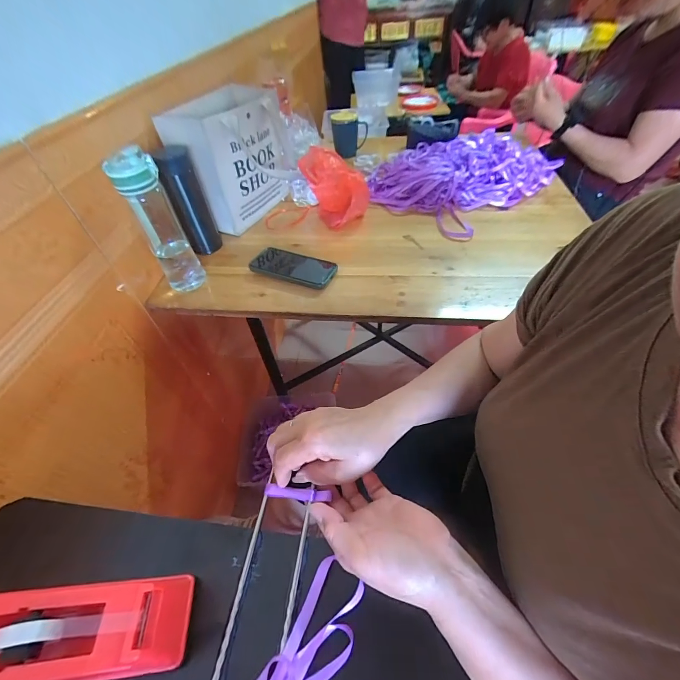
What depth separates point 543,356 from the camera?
0.269m

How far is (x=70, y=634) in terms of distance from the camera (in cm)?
23.5

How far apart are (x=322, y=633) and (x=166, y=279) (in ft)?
1.979

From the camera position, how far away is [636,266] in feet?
0.694

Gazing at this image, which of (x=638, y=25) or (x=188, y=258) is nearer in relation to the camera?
(x=188, y=258)

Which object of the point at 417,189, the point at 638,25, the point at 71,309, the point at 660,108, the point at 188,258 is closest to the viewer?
the point at 71,309

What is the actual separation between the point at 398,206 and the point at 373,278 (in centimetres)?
26.6

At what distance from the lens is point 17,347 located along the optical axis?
40.4 centimetres

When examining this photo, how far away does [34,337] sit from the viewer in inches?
16.84

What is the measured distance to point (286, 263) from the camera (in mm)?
834

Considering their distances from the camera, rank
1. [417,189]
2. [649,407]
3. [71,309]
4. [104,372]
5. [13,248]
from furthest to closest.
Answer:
1. [417,189]
2. [104,372]
3. [71,309]
4. [13,248]
5. [649,407]

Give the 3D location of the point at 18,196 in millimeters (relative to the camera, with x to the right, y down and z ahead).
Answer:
(-394, -176, 396)

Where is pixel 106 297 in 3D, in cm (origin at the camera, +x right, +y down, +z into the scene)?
(-38.9, -7.1, 53.7)

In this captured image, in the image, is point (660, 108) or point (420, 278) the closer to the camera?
point (420, 278)

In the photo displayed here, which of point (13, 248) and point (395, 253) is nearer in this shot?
point (13, 248)

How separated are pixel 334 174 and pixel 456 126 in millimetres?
608

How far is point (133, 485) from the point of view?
59.5 centimetres

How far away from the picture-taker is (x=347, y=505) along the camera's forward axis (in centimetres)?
33.3

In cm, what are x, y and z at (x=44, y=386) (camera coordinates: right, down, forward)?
(-39.4, 6.2, 43.0)

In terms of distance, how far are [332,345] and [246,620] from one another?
3.902 feet

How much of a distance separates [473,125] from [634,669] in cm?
247.4

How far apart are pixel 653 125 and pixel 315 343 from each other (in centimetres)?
127.0

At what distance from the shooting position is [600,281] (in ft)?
0.758
